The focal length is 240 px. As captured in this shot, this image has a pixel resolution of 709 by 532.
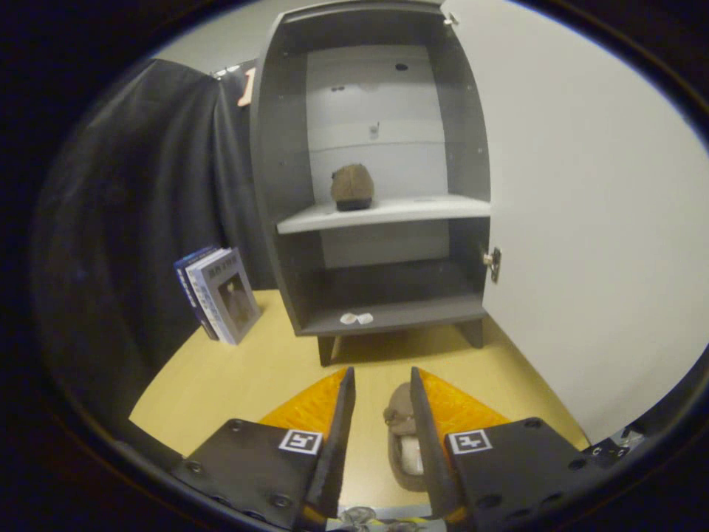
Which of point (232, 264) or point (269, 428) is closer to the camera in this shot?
point (269, 428)

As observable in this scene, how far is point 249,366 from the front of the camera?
0.465 metres

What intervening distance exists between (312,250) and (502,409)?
508mm

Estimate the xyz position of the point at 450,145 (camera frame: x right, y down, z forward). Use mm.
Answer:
(210, -328, 470)

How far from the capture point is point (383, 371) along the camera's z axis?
1.384ft

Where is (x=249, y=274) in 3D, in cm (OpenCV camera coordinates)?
(-40.9, 3.4, 88.2)

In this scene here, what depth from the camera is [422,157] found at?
1.738ft

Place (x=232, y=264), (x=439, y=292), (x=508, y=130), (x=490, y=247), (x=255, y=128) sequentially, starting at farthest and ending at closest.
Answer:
(x=232, y=264) > (x=439, y=292) > (x=490, y=247) > (x=255, y=128) > (x=508, y=130)

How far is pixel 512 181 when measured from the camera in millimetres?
240

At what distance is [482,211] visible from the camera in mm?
306

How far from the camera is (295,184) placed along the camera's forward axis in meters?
0.434

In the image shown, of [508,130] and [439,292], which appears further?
[439,292]

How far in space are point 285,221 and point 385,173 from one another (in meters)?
0.327

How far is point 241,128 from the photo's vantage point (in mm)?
702

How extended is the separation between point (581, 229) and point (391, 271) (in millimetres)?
468

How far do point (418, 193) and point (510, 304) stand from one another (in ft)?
1.312

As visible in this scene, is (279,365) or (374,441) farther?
(279,365)

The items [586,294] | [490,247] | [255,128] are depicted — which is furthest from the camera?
[490,247]

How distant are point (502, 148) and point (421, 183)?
32.6 cm

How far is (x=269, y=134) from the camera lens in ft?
1.008

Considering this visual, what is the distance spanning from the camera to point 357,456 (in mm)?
246

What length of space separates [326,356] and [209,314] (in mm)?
317

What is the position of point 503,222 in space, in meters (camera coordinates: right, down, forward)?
(0.199, -0.072, 0.280)
